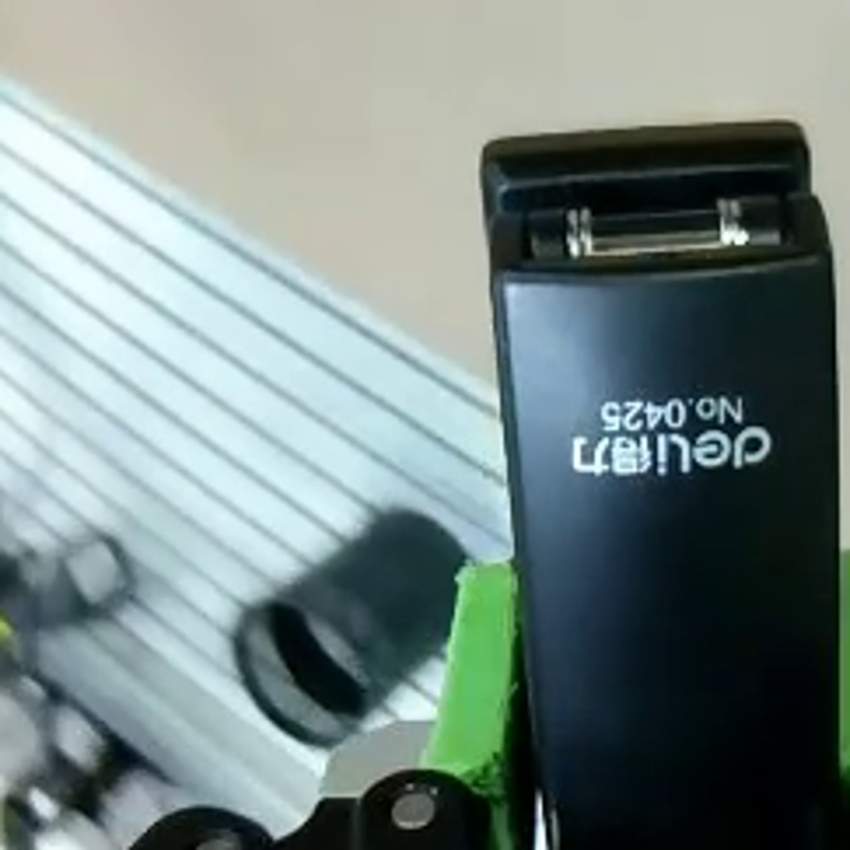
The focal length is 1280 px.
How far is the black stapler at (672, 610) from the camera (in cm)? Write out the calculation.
Real span ~ 2.7 cm
Opposite edges: (521, 623), (842, 597)
Span in the image = sqrt((842 - 521)**2 + (623 - 597)**2) = 322 px
Depth = focal length * real span / span in the image = 1280 * 2.7 / 322 = 10.7 cm
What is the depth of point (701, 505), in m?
0.103
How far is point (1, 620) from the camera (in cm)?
78.2
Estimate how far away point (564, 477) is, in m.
0.103
